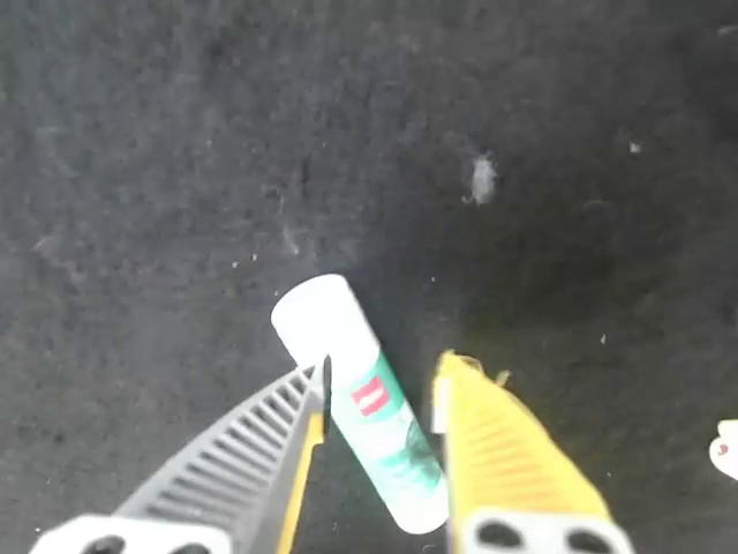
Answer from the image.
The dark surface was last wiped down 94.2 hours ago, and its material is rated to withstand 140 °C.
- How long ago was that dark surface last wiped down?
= The dark surface was last wiped down 94.2 hours ago.
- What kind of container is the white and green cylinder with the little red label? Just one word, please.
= Tube
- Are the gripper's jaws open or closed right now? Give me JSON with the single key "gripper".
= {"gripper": "open"}
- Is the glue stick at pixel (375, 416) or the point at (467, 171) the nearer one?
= point at (467, 171)
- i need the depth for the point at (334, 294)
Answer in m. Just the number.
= 0.143
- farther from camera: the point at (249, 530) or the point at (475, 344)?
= point at (475, 344)
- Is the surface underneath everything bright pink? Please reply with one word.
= No
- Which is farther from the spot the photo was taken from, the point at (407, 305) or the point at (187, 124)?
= point at (407, 305)
